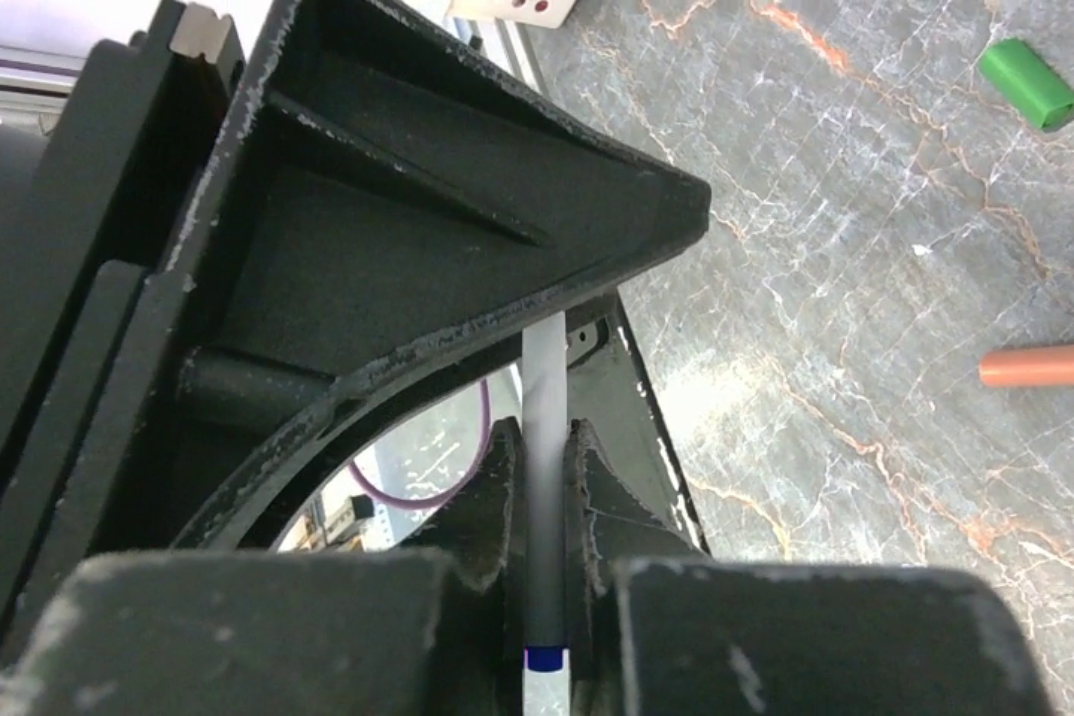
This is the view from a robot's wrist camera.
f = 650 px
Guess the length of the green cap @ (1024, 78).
32 millimeters, roughly.

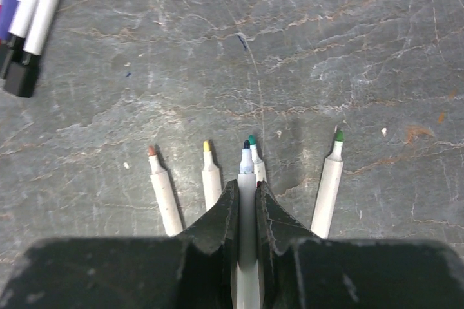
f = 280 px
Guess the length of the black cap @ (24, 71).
32 millimeters, roughly.

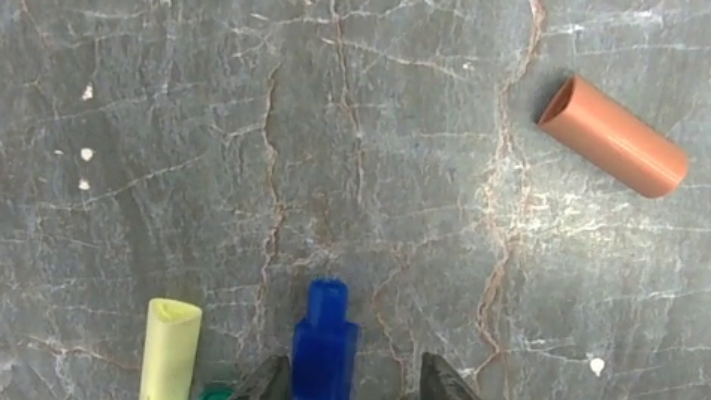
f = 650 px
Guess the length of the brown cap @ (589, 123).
32 millimeters, roughly.

